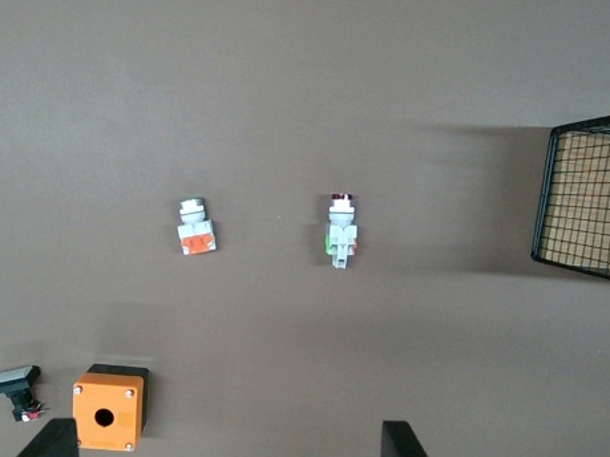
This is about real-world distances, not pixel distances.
What's the as-the-crow-flies distance from point (315, 164) to point (347, 173)? Around 3.9 cm
I'd like the distance from the camera to point (226, 52). Around 59.1 cm
I'd like the distance from the camera to point (303, 405). Around 63.3 cm
